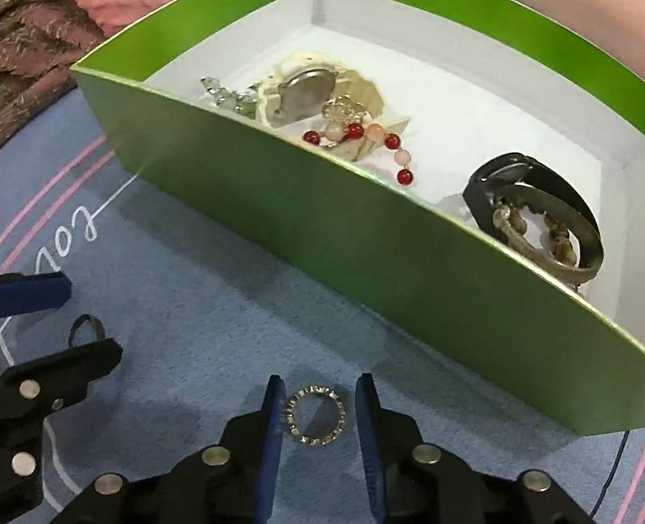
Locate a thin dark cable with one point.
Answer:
[616,464]

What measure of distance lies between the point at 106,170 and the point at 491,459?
24.3 centimetres

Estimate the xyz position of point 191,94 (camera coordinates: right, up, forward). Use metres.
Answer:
(-0.080, 0.105, 0.198)

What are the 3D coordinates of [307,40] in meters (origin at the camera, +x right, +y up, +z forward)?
(-0.012, 0.172, 0.245)

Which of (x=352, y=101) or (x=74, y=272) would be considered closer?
(x=74, y=272)

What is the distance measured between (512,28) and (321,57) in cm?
13.6

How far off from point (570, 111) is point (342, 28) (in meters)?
0.18

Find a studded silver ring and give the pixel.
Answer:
(315, 416)

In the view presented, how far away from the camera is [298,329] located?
0.14 meters

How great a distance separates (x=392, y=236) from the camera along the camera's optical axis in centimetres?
9.8

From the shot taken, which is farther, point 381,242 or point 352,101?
point 352,101

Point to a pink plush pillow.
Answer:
(567,8)

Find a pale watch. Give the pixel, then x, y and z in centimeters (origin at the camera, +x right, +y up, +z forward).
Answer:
(305, 94), at (-0.9, 8.8, 17.8)

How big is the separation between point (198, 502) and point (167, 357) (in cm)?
8.8

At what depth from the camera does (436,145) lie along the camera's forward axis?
19.2 centimetres

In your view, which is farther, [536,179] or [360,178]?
[536,179]

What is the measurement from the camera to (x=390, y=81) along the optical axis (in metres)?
0.22

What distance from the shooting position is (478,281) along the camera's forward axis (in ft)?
0.30

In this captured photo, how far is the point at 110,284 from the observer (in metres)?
0.15

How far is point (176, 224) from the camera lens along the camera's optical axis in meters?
0.17

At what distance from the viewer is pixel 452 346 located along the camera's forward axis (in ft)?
0.42
